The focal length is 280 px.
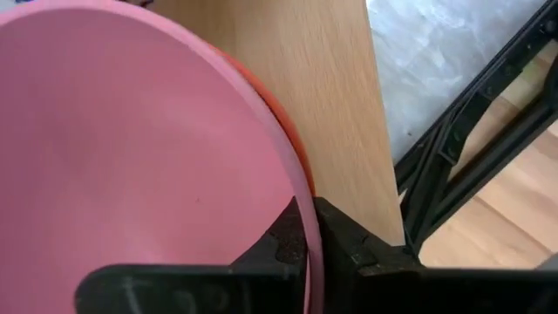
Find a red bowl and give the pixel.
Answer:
(295, 138)

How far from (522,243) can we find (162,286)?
0.385 m

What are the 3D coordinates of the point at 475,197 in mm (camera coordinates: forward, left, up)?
(289, -202, -40)

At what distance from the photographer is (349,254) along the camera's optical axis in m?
0.061

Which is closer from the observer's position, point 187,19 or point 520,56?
point 187,19

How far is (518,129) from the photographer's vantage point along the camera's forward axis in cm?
26.7

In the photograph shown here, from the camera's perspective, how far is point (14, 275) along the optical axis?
5.28 inches

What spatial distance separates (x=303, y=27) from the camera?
162 millimetres

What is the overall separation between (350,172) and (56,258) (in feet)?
0.552

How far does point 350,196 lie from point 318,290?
0.107m

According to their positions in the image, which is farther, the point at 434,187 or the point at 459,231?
the point at 459,231

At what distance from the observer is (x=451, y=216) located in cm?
29.8

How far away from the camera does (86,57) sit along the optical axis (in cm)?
11.2

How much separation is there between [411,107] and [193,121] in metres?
0.244

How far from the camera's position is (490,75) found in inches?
10.17

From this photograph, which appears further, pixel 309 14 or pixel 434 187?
pixel 434 187

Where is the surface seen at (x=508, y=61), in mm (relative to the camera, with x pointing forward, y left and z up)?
(253, -207, 89)

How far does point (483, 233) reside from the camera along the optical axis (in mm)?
299
